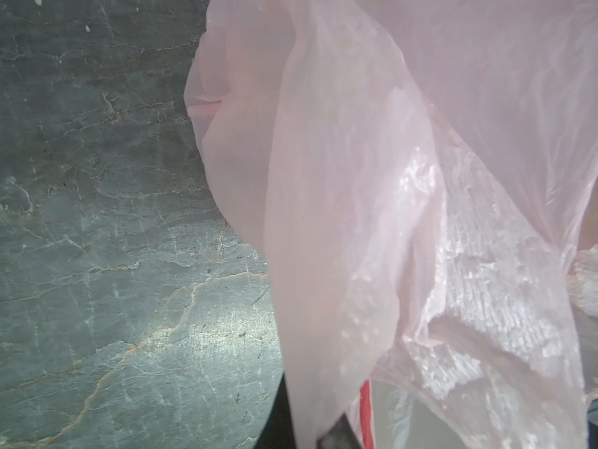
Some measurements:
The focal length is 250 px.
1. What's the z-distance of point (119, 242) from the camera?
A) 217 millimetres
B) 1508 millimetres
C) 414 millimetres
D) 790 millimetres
A) 217 millimetres
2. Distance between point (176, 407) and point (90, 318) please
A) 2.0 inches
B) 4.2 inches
B) 4.2 inches
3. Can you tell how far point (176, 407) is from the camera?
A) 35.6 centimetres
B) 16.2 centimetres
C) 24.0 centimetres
C) 24.0 centimetres
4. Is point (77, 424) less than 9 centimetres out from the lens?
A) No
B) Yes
A) No
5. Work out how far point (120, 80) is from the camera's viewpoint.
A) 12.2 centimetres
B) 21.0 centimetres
B) 21.0 centimetres
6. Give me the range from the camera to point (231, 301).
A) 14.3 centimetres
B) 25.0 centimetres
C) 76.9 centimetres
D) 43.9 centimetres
B) 25.0 centimetres
